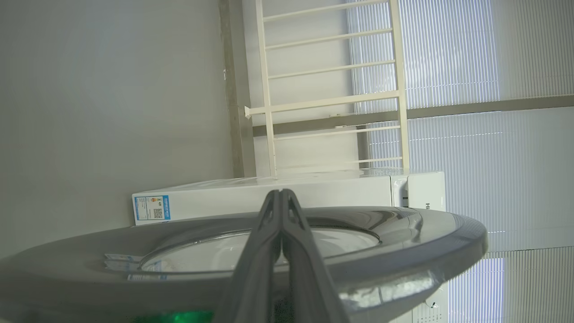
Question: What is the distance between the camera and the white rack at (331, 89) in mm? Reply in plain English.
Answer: Roughly 1161mm.

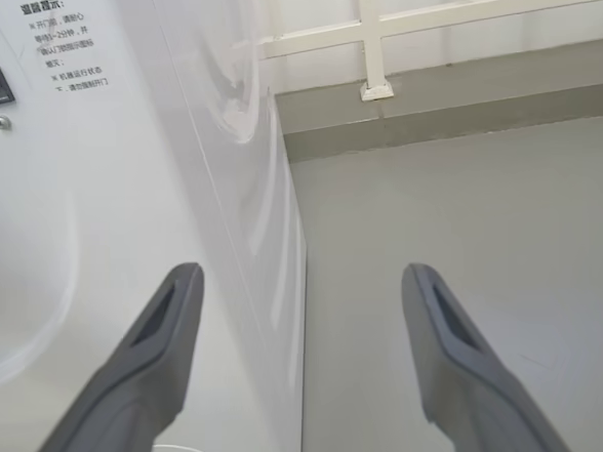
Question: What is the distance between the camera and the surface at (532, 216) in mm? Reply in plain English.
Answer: Roughly 809mm.

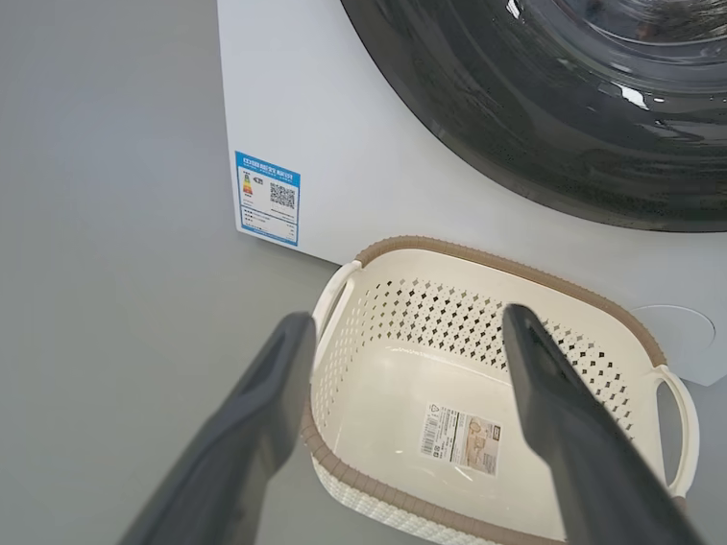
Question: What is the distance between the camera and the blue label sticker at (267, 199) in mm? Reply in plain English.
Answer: Roughly 482mm.

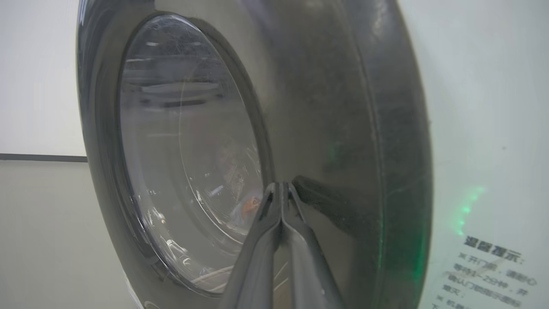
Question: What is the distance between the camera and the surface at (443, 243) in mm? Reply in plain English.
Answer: Roughly 79mm.

